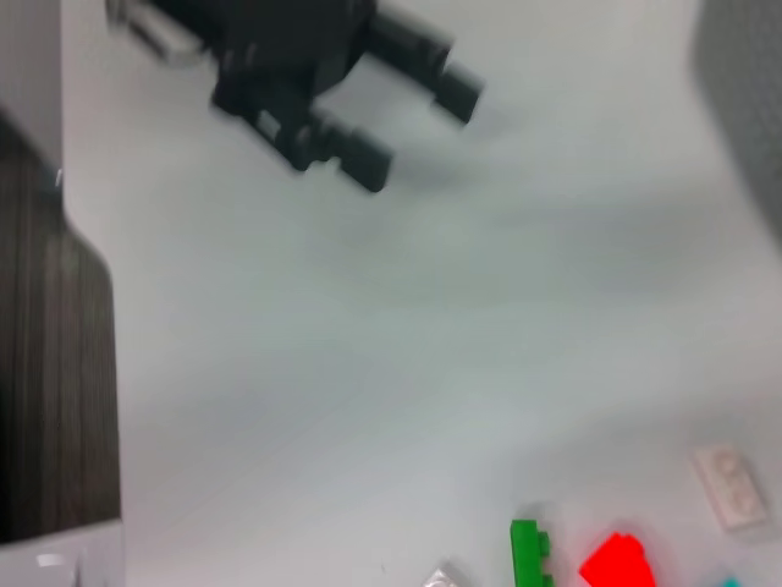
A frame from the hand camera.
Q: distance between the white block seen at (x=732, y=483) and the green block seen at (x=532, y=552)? approximately 8.6 centimetres
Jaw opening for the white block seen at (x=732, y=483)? approximately 2.0 centimetres
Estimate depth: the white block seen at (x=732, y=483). approximately 29.9 centimetres
